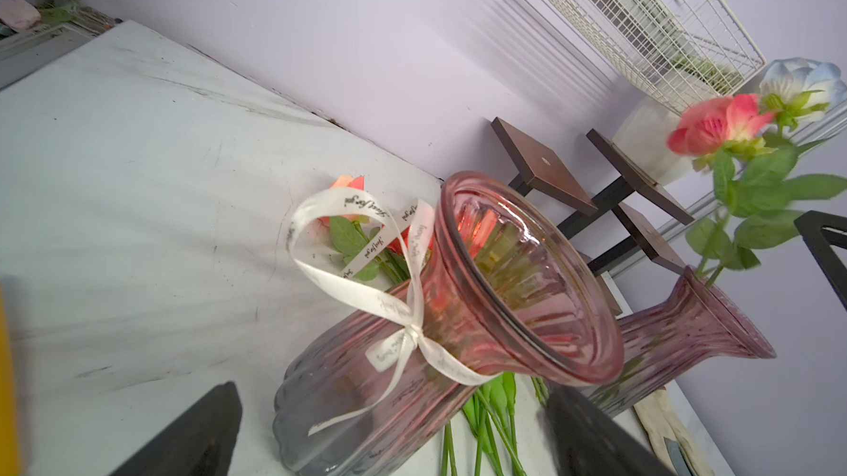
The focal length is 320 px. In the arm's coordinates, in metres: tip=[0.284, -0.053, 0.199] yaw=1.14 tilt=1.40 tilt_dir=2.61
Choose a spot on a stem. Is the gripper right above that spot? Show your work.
Stem: at (486, 403)
Going straight down, the gripper lands: below the picture
Offset right in the picture ~ 0.209 m
Offset up in the picture ~ 0.109 m
Picture right, in the arm's axes = (cos(yaw), sin(yaw)) = (cos(1.14), sin(1.14)) = (0.418, 0.909)
Picture up, in the arm's axes = (-sin(yaw), cos(yaw)) = (-0.909, 0.418)
Move = offset right * picture right + offset up * picture up = 0.209 * (0.418, 0.909) + 0.109 * (-0.909, 0.418) = (-0.012, 0.236) m
New position = tip + move = (0.284, -0.053) + (-0.012, 0.236) = (0.272, 0.183) m
Distance to move = sqrt((-0.012)**2 + 0.236**2) = 0.236 m
Lined up (within 0.02 m)? 0.236 >= 0.02, so no
